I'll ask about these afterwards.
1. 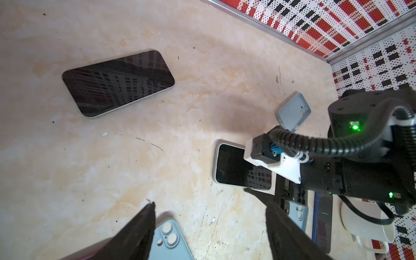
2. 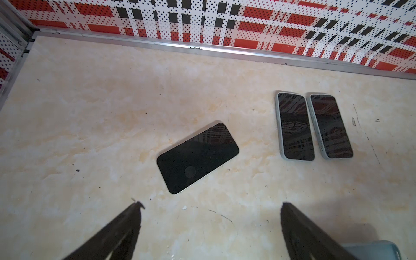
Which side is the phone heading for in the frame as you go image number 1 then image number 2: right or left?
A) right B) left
A)
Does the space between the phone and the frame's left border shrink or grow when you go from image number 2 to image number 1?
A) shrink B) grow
A)
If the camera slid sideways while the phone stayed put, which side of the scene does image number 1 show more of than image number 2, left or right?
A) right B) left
A)
